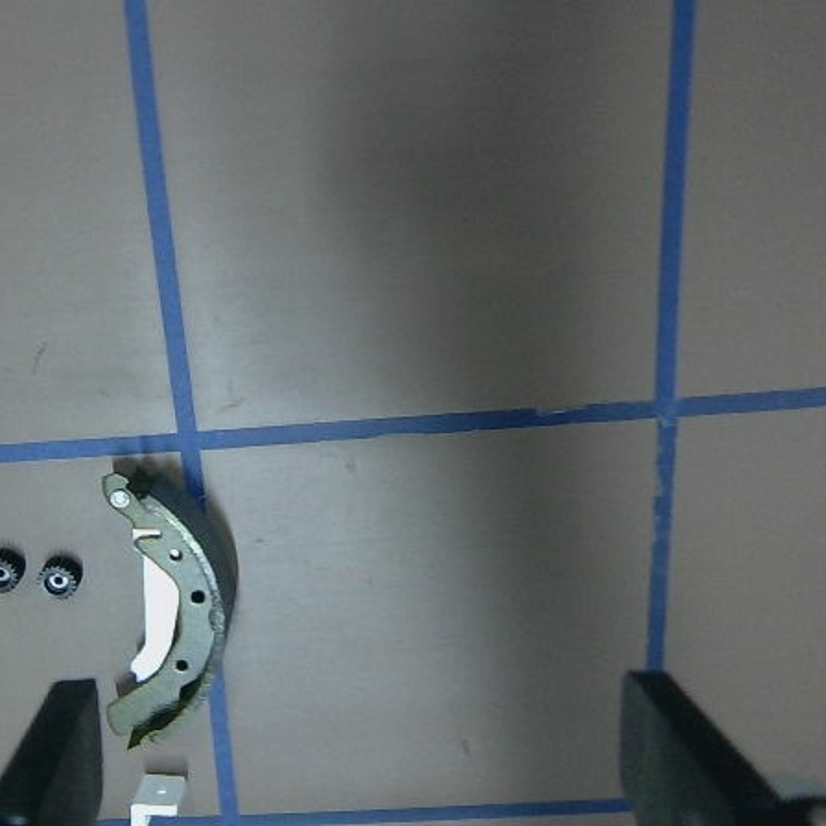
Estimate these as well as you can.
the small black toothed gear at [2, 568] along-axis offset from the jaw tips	28.7 cm
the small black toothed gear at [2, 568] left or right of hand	left
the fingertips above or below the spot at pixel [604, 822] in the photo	above
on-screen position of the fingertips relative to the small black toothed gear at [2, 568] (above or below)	below
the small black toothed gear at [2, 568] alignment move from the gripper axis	left 16.7 cm and down 7.2 cm
